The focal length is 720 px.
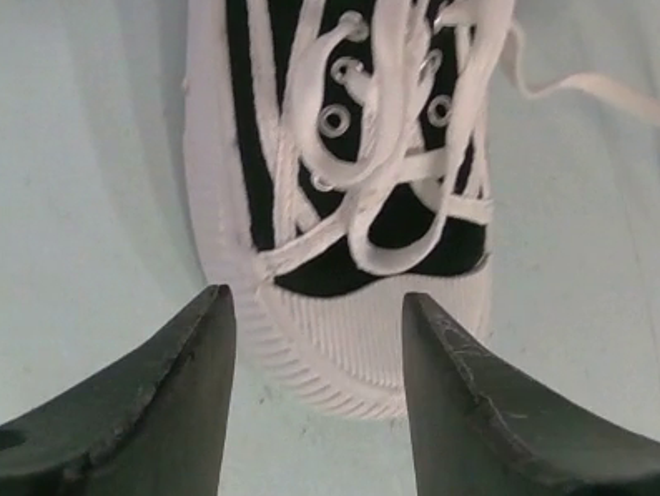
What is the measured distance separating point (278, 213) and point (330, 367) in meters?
0.050

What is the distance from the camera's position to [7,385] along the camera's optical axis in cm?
21.5

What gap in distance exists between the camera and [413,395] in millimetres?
124

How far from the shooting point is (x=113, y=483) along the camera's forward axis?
64mm

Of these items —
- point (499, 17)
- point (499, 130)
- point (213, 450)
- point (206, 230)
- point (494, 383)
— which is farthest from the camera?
point (499, 130)

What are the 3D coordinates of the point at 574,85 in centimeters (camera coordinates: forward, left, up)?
(29.8, -10.2, 6.8)

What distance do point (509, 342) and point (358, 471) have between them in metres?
0.081

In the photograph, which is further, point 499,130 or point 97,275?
point 499,130

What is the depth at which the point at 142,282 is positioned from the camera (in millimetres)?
229

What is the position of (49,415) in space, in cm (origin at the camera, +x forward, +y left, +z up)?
(8.4, 3.3, -2.0)

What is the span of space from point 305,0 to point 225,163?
0.170ft

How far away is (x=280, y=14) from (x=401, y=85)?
3.8 centimetres

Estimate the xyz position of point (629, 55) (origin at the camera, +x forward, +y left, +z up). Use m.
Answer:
(0.309, -0.131, 0.084)

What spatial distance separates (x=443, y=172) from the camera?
21.4 centimetres

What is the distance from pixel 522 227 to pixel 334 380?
0.380 ft

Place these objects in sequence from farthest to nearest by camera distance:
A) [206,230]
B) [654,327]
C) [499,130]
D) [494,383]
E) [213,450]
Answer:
1. [654,327]
2. [499,130]
3. [206,230]
4. [213,450]
5. [494,383]

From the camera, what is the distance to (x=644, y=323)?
0.322 metres

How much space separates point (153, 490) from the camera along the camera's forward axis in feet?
0.255

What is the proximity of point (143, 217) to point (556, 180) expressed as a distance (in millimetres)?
169

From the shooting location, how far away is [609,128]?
1.007ft

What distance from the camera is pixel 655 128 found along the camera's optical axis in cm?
31.8

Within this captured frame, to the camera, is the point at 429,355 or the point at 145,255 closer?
the point at 429,355

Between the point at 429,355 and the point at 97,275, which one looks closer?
the point at 429,355
